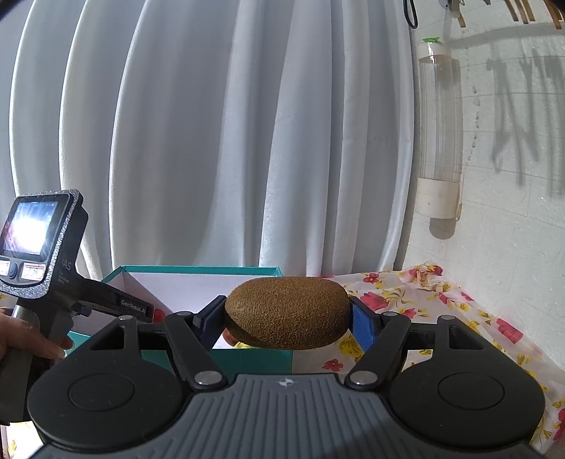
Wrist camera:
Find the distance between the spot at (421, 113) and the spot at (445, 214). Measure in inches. Somewhere around 10.7 inches.
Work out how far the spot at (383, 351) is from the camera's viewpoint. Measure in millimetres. Around 67 millimetres.
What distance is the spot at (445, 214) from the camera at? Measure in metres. The spot at (445, 214) sits about 0.484 metres away.
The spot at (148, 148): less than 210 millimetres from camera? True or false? False.
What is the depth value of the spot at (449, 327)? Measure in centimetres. 7.6 centimetres from the camera.
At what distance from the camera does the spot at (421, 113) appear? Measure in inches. I'd say 21.6 inches.
